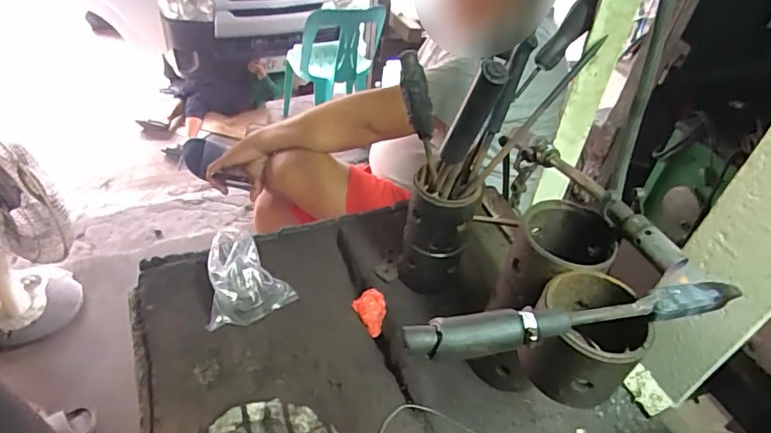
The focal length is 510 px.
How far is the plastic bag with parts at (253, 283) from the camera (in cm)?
65.8
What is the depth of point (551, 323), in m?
0.378
